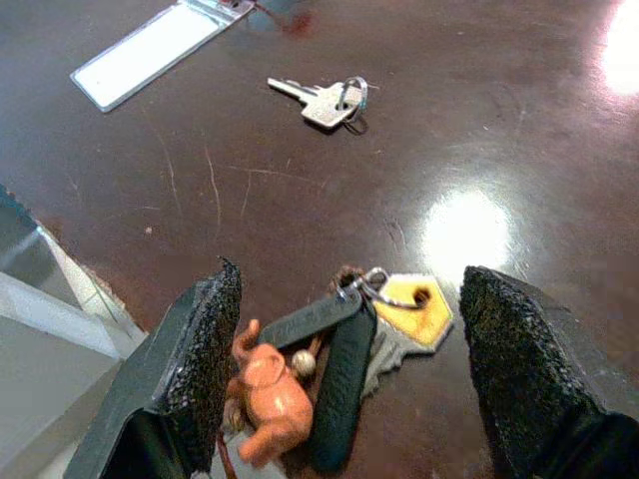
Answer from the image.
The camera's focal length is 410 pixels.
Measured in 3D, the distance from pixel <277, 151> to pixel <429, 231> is 7.9 cm.
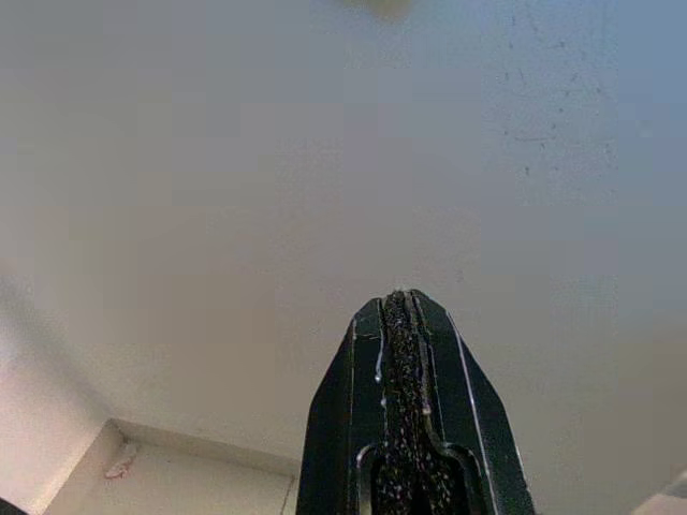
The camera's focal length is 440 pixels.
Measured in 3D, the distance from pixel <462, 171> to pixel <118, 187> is 33.2 cm.
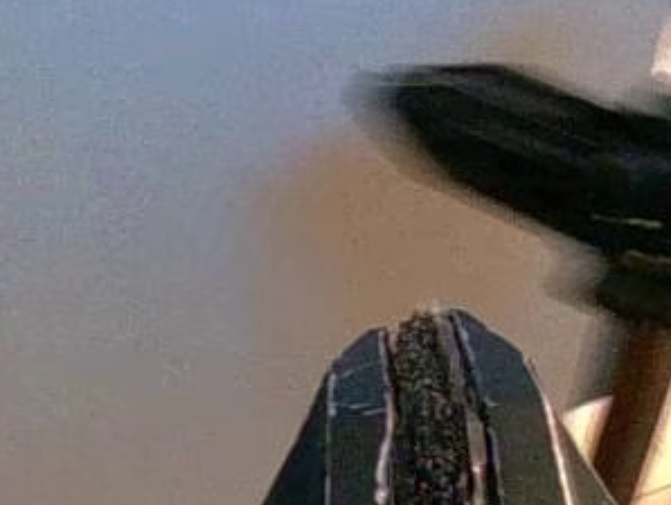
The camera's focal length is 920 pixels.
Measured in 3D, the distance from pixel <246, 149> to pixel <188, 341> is 7.8 cm.
